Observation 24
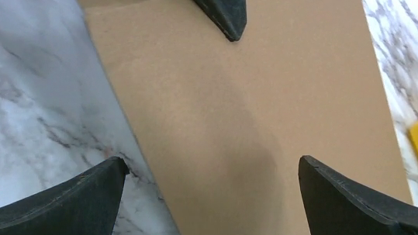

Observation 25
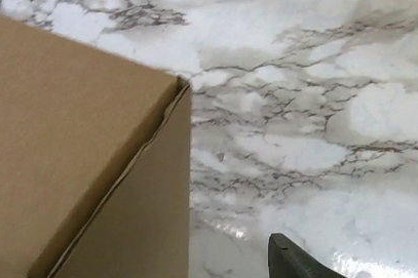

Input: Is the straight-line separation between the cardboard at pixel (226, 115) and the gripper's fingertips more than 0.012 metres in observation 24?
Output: Yes
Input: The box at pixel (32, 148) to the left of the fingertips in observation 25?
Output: Yes
